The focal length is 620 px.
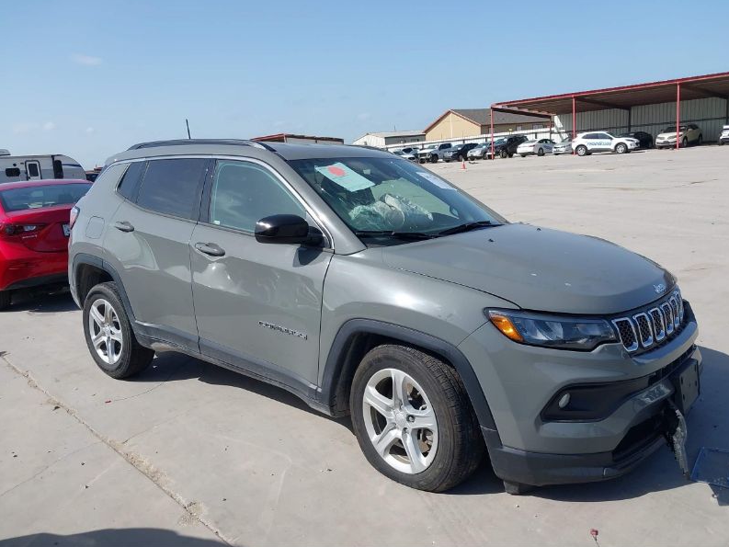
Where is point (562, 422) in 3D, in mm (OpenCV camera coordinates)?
(875, 659, 2752)

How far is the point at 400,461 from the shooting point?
3264 millimetres

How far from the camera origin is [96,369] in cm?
535

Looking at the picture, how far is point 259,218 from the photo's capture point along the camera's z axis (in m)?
3.85

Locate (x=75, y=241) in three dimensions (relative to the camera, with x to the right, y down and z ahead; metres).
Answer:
(-2.41, -0.27, 5.24)

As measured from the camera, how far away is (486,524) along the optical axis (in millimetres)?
2898

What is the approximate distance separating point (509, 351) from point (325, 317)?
1042mm

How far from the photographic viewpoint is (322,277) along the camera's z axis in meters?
3.38

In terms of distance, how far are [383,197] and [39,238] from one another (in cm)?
526

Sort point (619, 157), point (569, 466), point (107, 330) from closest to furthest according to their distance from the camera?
point (569, 466) → point (107, 330) → point (619, 157)

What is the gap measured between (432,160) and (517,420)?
180 feet

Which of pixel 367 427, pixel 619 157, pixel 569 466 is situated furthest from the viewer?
pixel 619 157

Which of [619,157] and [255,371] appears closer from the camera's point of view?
[255,371]

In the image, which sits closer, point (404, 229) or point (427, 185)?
point (404, 229)

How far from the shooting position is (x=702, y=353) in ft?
15.3

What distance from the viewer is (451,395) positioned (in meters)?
2.91

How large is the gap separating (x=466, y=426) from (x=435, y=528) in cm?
49

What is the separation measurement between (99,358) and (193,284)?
157 cm

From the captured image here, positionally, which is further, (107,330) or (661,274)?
(107,330)

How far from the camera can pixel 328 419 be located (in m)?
4.10

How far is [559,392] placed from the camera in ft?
8.89

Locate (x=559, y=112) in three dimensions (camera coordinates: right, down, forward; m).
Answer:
(17.50, -14.45, 55.79)

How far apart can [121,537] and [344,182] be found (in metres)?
2.27
